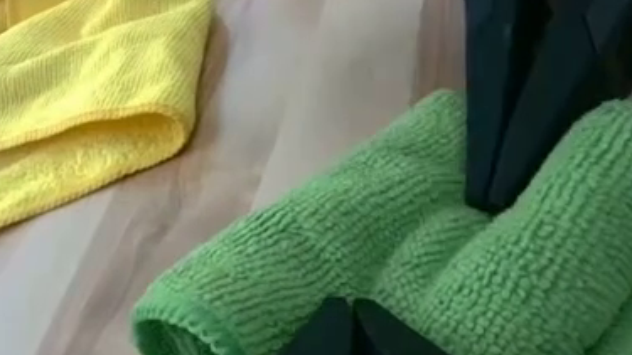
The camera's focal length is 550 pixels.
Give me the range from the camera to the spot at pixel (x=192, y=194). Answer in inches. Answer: 7.0 inches
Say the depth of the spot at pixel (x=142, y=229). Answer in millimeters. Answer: 172 millimeters
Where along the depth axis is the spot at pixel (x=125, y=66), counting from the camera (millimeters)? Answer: 214 millimeters
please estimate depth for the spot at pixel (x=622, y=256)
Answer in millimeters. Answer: 93 millimeters
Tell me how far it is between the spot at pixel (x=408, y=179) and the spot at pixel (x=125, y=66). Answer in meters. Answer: 0.142 meters
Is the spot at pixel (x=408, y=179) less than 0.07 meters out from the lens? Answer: nope
